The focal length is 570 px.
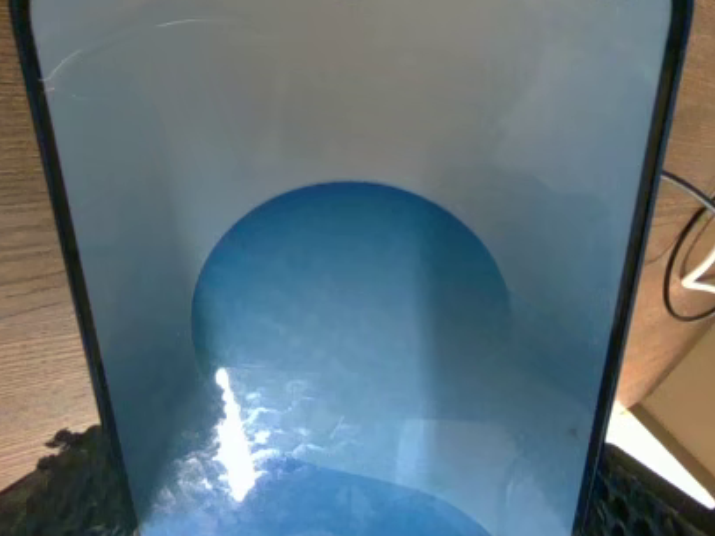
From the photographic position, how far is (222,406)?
0.088m

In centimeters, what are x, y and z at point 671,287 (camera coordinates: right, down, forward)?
(31.5, 1.9, 56.4)

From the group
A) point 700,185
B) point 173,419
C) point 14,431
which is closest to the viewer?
point 173,419

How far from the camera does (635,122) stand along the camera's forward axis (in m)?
0.071

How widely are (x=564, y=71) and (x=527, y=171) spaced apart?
13 millimetres

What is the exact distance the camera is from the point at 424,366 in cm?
8.6

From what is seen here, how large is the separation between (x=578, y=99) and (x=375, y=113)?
25 mm

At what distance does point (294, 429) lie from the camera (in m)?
0.090

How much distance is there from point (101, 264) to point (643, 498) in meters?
0.083

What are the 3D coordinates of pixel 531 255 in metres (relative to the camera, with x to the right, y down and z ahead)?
(0.024, -0.002, 0.079)

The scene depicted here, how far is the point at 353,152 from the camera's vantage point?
2.91 inches

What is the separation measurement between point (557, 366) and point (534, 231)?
0.022 meters

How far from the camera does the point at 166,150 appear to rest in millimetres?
74

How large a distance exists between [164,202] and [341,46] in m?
0.031

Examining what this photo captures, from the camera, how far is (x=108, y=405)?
8.7cm

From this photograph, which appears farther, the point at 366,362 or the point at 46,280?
the point at 46,280

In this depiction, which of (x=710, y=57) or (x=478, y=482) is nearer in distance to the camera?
(x=478, y=482)

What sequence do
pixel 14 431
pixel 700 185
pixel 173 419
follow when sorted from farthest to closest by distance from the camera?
pixel 700 185 > pixel 14 431 > pixel 173 419

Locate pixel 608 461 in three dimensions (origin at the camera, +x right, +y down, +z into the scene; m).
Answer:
(0.040, 0.031, 0.090)

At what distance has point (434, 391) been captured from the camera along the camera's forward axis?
88 millimetres

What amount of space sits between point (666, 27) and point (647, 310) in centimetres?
56.7

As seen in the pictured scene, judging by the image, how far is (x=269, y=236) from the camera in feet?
0.258
